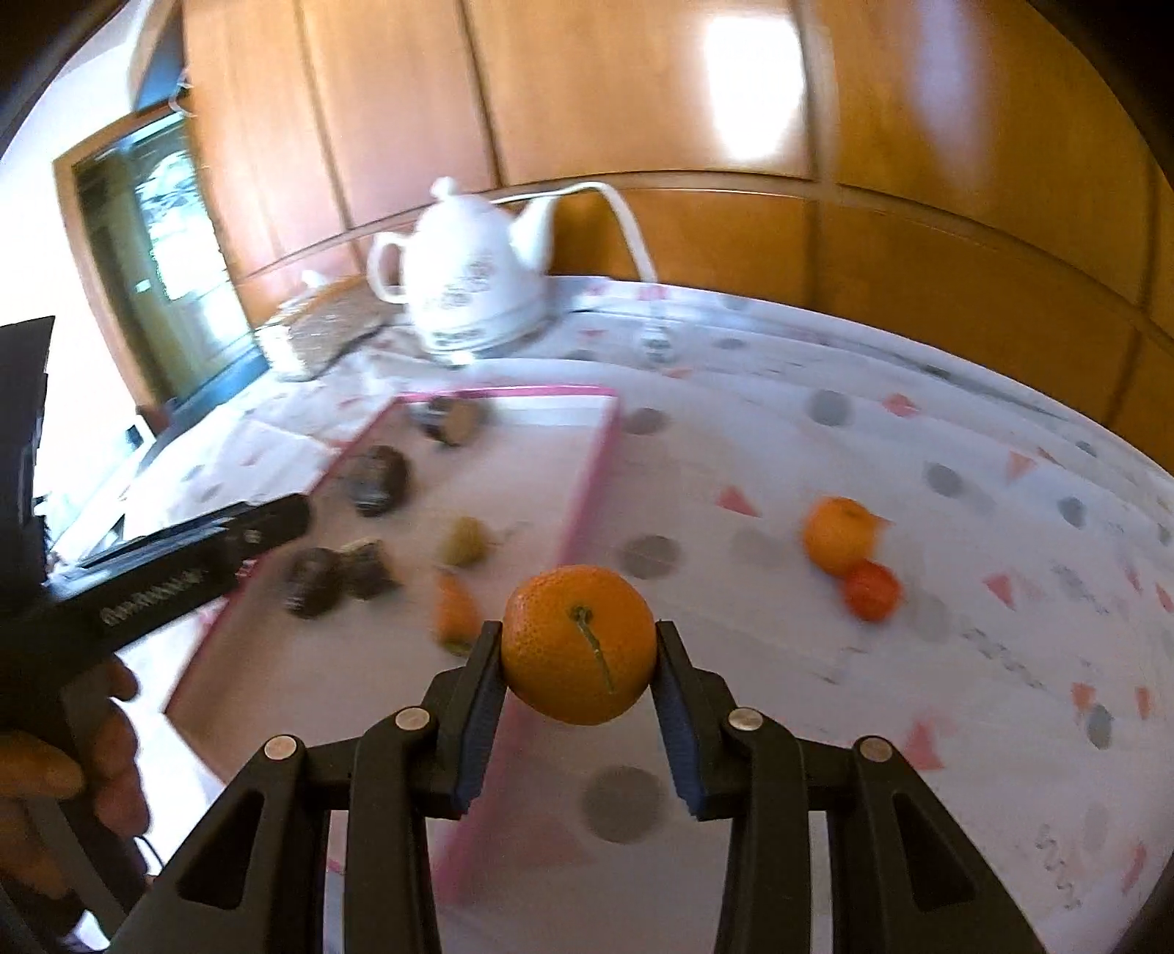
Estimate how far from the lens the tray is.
Depth: 0.196 m.
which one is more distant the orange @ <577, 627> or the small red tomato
Looks like the small red tomato.
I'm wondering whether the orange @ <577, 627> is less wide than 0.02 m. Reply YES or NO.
NO.
